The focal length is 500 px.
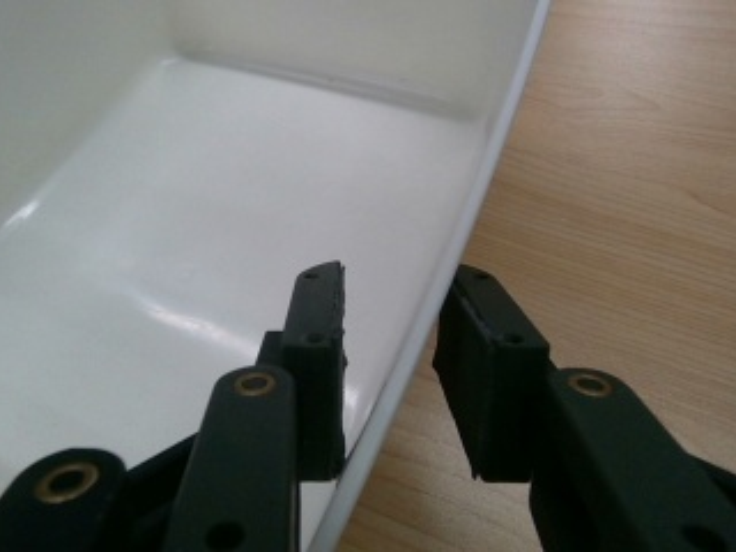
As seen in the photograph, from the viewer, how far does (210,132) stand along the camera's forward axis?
23.6cm

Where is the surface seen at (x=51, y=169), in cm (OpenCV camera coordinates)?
(-14.7, -5.0, 22.5)

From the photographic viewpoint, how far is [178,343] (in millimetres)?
180

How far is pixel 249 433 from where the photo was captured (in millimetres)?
61

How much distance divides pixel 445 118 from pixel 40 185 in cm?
18.9

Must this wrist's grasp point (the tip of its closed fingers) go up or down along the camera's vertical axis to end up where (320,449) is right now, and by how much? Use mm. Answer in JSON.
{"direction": "down", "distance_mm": 20}

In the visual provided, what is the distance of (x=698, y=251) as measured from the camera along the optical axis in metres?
0.19

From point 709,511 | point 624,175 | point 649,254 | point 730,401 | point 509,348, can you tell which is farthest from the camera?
point 624,175

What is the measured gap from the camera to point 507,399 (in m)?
0.08

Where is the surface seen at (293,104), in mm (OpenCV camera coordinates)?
(-37, -84, 244)

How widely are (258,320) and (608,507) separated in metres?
0.14

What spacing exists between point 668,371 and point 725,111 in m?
0.14

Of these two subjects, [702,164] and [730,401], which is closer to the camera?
[730,401]

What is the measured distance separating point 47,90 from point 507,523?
9.77 inches

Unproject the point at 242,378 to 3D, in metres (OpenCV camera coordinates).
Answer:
(-0.018, 0.015, 0.072)

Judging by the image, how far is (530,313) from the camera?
18.1 cm

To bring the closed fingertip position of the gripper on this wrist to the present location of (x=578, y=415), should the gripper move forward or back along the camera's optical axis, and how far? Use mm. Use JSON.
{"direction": "back", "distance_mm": 47}

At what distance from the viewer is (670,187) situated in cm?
20.9

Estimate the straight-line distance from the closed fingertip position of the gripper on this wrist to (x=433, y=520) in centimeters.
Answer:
7.6

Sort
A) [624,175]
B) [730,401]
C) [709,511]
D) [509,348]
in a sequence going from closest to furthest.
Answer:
1. [709,511]
2. [509,348]
3. [730,401]
4. [624,175]

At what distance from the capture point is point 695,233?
0.20m

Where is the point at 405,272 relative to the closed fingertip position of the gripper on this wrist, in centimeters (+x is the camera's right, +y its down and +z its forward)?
(1.0, -0.8, 7.9)

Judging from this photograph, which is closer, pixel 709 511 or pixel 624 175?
pixel 709 511

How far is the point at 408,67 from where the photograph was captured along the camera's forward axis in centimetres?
23.2

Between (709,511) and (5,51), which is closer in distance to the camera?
(709,511)

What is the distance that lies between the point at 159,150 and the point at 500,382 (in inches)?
8.27
